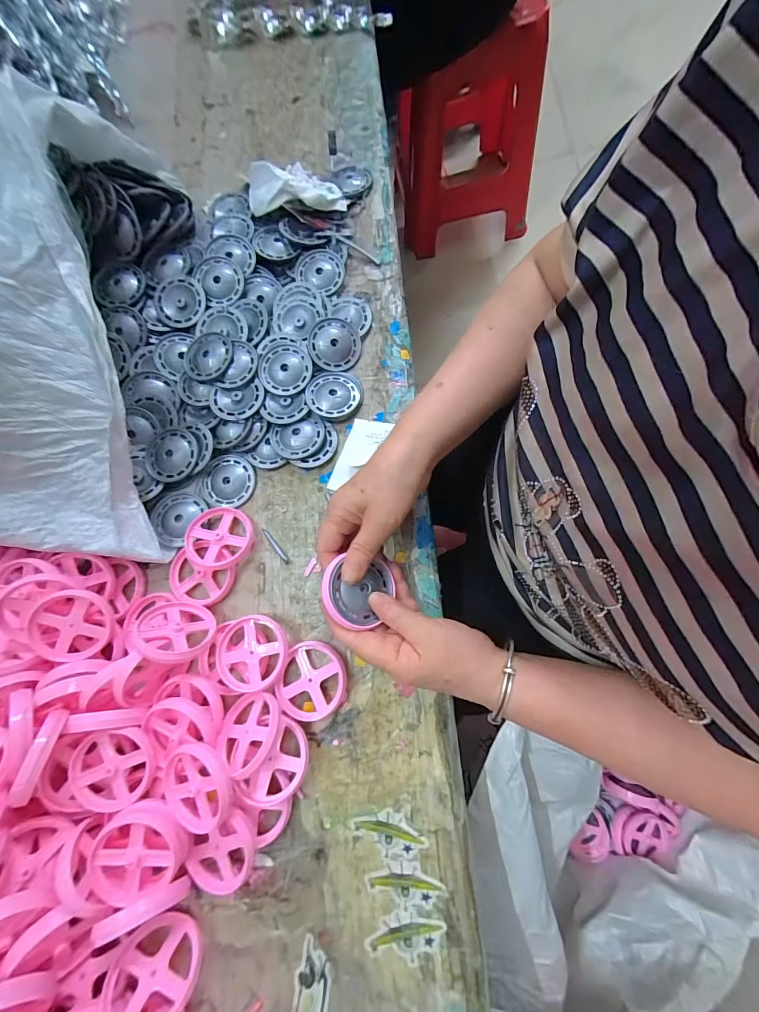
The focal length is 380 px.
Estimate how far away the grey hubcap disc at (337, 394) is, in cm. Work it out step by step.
Opposite edges: (305, 397), (362, 397)
Real size ≈ 6.1 cm
Size in the image = 362 − 305 = 57 px
Distance from the camera = focal length × real size / size in the image = 380 × 6.1 / 57 = 40.7 cm
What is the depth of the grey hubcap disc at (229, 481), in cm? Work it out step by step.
Opposite edges: (201, 481), (256, 481)
Real size ≈ 5.8 cm
Size in the image = 256 − 201 = 55 px
Distance from the camera = focal length × real size / size in the image = 380 × 5.8 / 55 = 40.1 cm
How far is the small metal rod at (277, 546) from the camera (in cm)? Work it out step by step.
Opposite edges: (262, 529), (289, 564)
Real size ≈ 4.5 cm
Size in the image = √((289 − 262)² + (564 − 529)²) = 44 px
Distance from the camera = focal length × real size / size in the image = 380 × 4.5 / 44 = 38.9 cm
